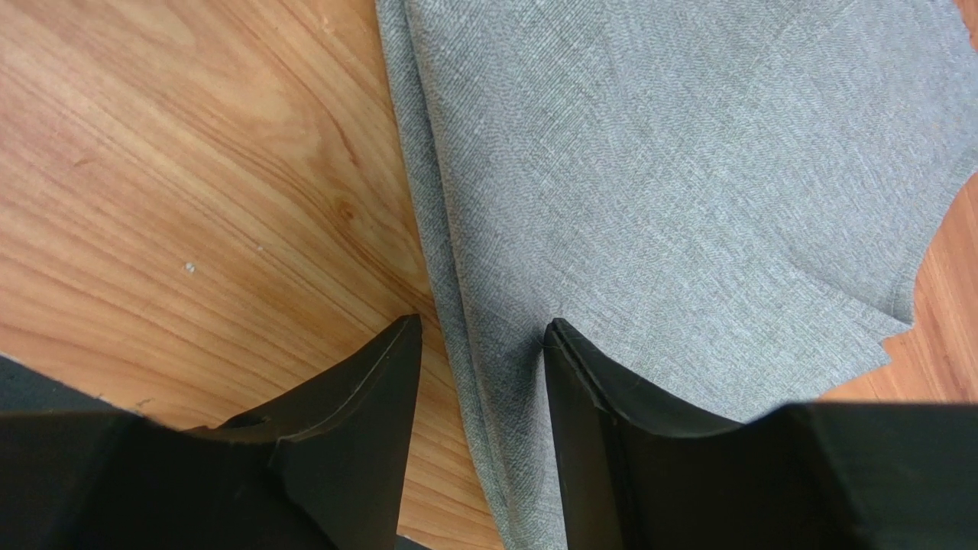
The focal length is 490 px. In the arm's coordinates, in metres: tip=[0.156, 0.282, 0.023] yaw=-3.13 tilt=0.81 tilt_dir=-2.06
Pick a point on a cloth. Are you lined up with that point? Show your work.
Cloth: pixel (691, 163)
Where the gripper would land if it went straight down: (480, 329)
Error right in the picture ~ 0.092 m
Error up in the picture ~ 0.050 m
Picture right, in the arm's axes = (cos(yaw), sin(yaw)) = (cos(-3.13), sin(-3.13)) = (-1.000, -0.012)
Picture up, in the arm's axes = (-sin(yaw), cos(yaw)) = (0.012, -1.000)
Move = error right * picture right + error up * picture up = 0.092 * (-1.000, -0.012) + 0.050 * (0.012, -1.000) = (-0.091, -0.051) m
New position = tip + move = (0.156, 0.282) + (-0.091, -0.051) = (0.065, 0.231) m
Length of the move = sqrt((-0.091)**2 + (-0.051)**2) = 0.104 m
Lined up (within 0.02 m)? 0.104 >= 0.02, so no
